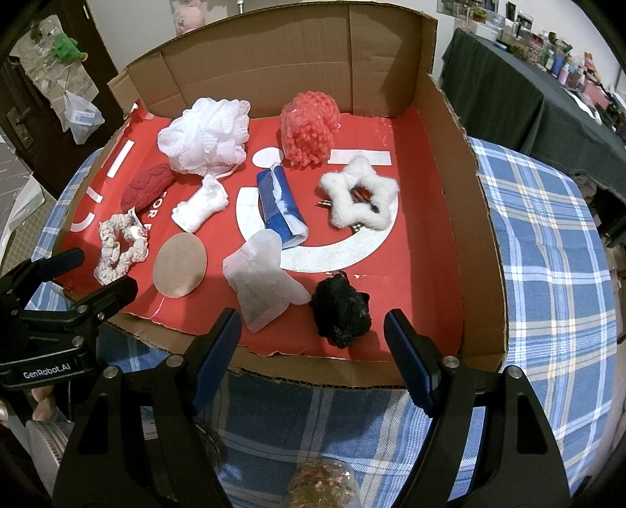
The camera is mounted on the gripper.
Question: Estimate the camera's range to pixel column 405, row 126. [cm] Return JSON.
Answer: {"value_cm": 21.8}

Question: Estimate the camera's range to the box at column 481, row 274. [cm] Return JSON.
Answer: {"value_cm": 9.7}

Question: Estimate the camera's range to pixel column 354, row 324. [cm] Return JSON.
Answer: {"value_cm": 12.1}

